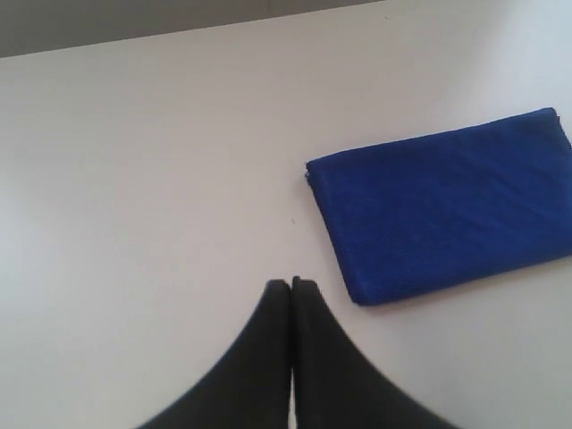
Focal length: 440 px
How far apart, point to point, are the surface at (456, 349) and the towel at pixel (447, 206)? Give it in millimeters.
144

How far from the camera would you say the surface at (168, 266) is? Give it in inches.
16.9

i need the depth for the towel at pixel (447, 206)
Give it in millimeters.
453

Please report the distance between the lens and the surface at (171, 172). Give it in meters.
0.498

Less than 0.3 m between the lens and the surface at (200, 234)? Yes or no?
No.

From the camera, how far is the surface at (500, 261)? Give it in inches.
16.4

